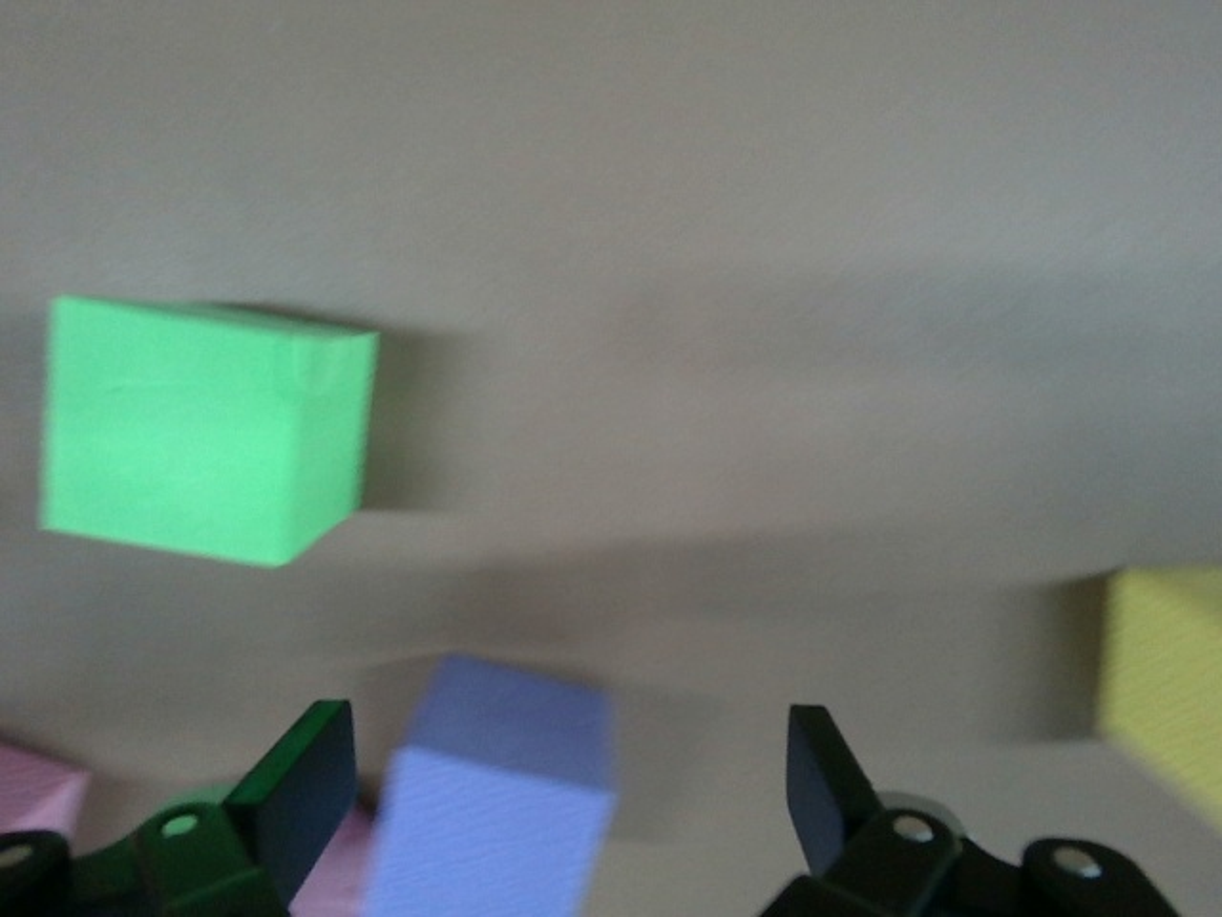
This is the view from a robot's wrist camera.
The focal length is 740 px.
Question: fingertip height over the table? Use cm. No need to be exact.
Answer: Roughly 9 cm

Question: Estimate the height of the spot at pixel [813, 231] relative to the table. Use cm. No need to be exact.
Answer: Roughly 0 cm

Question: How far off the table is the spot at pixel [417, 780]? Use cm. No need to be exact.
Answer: Roughly 6 cm

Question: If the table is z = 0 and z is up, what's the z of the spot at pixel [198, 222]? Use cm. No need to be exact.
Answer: Roughly 0 cm

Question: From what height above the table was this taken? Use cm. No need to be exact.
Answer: Roughly 24 cm

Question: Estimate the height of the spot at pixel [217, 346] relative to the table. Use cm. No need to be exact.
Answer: Roughly 6 cm

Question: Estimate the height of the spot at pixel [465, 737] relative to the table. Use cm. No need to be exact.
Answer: Roughly 5 cm

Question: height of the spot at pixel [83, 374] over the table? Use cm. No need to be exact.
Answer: Roughly 6 cm

